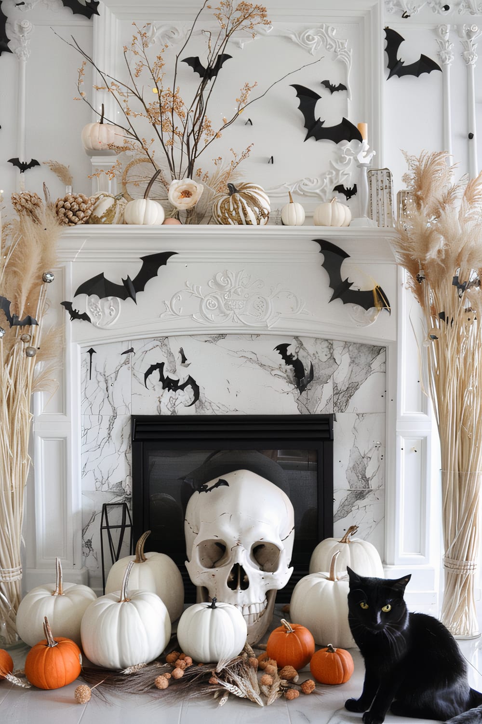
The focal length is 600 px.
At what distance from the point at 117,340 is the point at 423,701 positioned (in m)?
1.79

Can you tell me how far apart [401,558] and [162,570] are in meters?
1.08

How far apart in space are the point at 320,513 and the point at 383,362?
742 mm

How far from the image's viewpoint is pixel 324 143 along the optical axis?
9.13 feet

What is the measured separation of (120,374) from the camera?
2.69 metres

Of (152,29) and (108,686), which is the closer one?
(108,686)

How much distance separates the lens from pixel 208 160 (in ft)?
9.07

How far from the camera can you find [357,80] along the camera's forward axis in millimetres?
2795

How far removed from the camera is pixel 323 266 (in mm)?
2637

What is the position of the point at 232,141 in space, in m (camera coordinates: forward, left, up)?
(2.77, 0.04, 1.02)

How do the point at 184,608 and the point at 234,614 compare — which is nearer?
the point at 234,614

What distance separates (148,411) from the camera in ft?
8.86

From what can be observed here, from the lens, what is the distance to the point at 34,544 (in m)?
2.69

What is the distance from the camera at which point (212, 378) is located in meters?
2.69

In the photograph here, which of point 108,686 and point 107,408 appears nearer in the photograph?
point 108,686

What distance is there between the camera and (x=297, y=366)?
8.86ft

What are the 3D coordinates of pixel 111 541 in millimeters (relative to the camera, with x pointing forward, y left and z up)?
(2625, 569, -788)

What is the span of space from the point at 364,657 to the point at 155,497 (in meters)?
1.20

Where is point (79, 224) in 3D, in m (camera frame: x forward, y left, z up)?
(2.53, 0.68, 0.58)

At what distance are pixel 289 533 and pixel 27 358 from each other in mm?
1285

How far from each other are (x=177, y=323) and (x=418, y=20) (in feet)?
5.99
